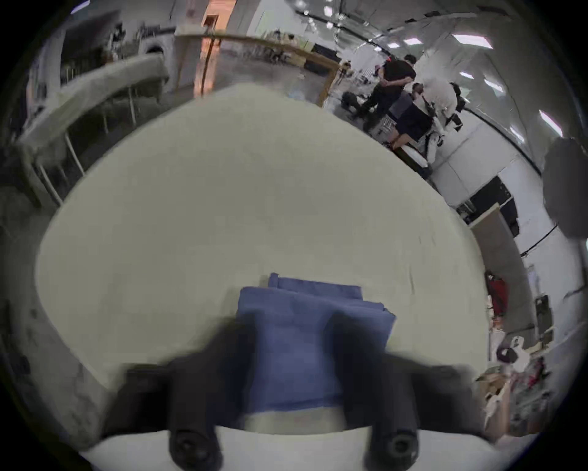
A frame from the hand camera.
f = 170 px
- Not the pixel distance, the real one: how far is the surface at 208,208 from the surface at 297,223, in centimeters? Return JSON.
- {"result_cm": 15.7}
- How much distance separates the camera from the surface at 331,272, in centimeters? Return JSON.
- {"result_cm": 28.7}
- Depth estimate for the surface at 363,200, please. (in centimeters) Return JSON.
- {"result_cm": 43.6}
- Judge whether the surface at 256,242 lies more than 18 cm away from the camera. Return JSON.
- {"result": true}
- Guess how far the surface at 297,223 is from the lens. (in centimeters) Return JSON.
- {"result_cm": 31.5}
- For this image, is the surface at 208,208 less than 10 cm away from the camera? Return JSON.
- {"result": false}
